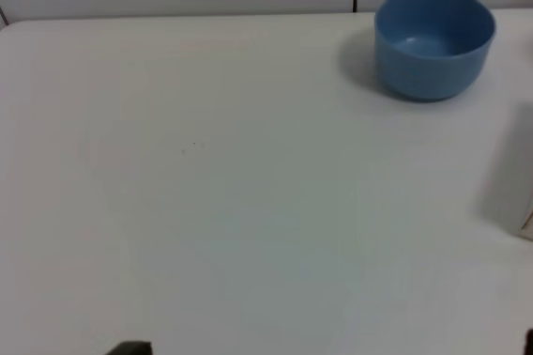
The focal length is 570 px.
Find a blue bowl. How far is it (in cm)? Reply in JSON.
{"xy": [433, 42], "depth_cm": 60.0}
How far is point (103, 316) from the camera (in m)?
0.415
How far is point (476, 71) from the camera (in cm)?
54.3
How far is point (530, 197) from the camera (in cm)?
47.9
